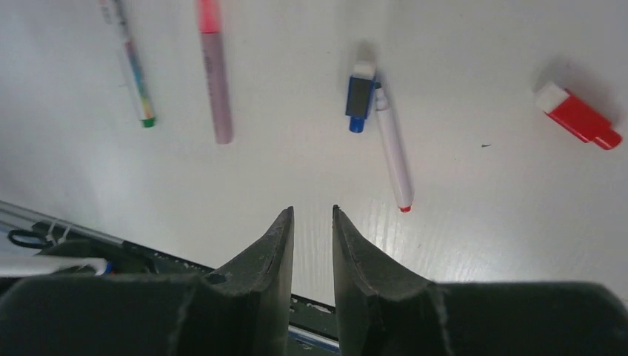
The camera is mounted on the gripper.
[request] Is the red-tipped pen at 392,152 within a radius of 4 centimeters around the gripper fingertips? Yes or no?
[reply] no
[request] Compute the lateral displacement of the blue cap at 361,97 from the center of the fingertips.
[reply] 2.6 centimeters right
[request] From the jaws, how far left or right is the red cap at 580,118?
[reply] 12.4 centimeters right
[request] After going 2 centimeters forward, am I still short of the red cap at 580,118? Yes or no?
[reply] yes
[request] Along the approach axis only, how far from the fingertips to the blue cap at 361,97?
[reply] about 6.5 centimeters
